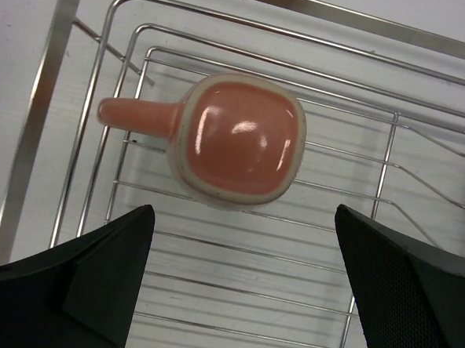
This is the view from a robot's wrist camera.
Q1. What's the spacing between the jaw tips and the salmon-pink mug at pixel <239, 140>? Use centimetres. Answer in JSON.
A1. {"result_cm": 4.0}

